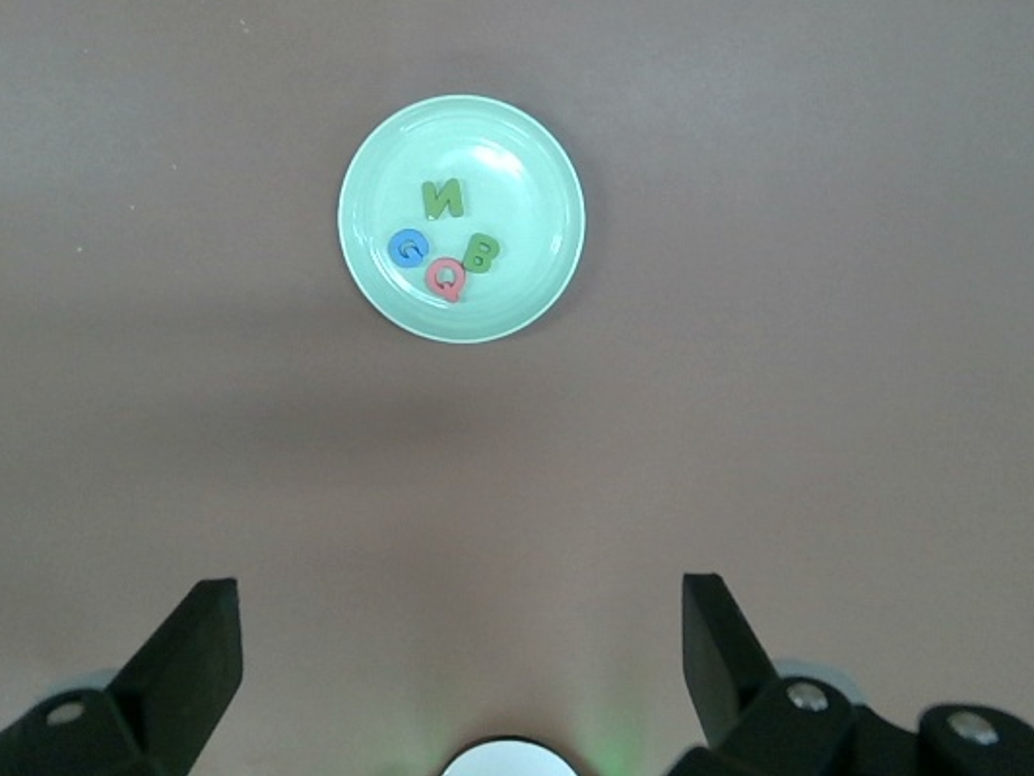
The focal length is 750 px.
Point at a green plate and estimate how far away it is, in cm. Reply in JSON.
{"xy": [460, 204], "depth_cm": 62.0}
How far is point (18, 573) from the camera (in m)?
0.700
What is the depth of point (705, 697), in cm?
12.9
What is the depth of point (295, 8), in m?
0.601
